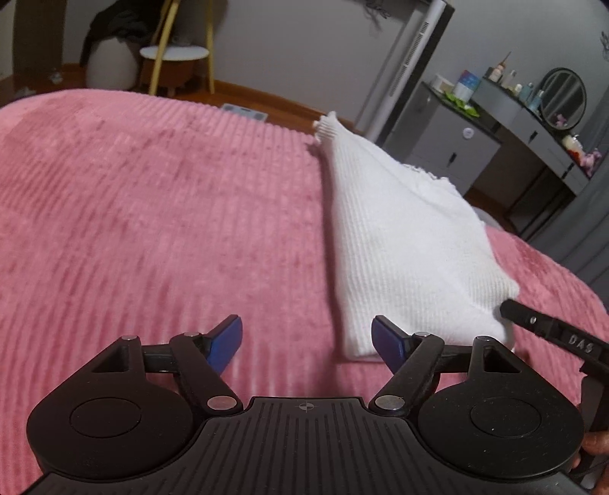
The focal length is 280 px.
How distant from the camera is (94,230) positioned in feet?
0.617

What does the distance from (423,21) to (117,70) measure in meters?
1.641

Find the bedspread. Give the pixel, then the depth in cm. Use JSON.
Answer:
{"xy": [152, 229], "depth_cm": 21.1}

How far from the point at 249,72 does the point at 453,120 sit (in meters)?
1.169

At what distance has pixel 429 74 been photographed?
121.0cm

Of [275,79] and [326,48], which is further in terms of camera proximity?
[275,79]

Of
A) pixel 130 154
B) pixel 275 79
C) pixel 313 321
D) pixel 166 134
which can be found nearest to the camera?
pixel 313 321

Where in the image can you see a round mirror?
[563,99]

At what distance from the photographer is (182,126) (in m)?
0.307

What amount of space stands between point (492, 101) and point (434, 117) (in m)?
0.391

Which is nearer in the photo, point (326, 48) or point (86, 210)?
point (86, 210)

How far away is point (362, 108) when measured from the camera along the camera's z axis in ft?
5.027

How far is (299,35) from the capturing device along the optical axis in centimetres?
124.7

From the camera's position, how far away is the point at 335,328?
0.214 metres

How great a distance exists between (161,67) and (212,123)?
129.2 centimetres

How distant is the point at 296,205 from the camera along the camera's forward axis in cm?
28.4

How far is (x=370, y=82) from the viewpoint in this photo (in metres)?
1.409

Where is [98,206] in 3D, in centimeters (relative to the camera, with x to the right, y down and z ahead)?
(-18.4, -4.1, 20.2)

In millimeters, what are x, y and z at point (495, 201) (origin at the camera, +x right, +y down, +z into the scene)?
(1399, -375, 1741)
